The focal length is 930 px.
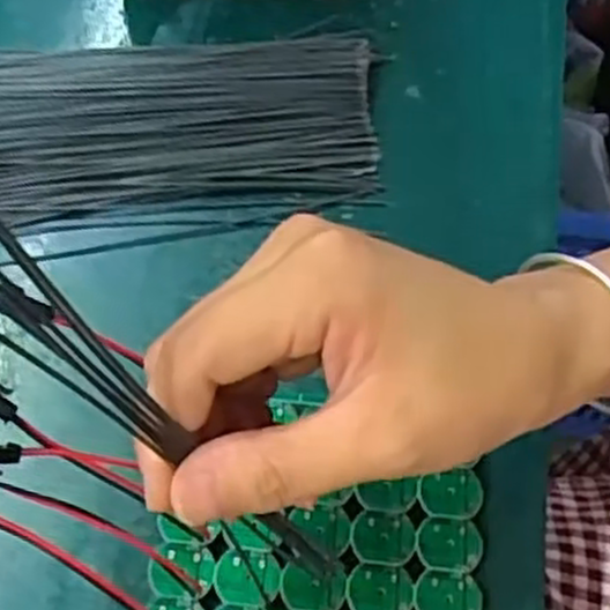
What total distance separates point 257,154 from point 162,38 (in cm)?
10.8

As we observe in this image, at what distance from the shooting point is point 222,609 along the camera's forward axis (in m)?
0.298

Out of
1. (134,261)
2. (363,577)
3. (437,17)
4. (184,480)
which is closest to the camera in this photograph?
(184,480)

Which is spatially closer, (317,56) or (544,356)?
(544,356)

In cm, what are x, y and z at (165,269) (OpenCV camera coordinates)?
(-5.6, -1.4, 37.5)

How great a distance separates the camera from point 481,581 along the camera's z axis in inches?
12.08

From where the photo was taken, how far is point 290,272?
22.2 cm

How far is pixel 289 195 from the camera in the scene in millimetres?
391

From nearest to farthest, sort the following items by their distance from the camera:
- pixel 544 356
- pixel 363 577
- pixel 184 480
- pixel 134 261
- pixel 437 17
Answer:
pixel 184 480 → pixel 544 356 → pixel 363 577 → pixel 134 261 → pixel 437 17

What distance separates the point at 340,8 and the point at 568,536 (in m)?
0.265

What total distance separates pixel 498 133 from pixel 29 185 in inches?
8.03

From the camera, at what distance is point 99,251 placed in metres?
0.375

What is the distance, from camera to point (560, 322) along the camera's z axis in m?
0.257

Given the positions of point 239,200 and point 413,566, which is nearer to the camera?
point 413,566

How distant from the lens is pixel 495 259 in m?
0.390

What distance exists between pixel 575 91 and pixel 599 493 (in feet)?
2.704

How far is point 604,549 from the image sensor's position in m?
0.406

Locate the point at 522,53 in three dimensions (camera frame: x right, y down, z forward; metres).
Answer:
(0.101, -0.116, 0.440)

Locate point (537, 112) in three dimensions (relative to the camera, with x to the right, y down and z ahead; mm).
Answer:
(104, -86, 422)

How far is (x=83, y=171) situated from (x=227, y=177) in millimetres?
60

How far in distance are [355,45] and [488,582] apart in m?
0.238

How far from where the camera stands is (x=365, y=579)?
30.4 centimetres

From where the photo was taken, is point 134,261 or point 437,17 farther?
point 437,17
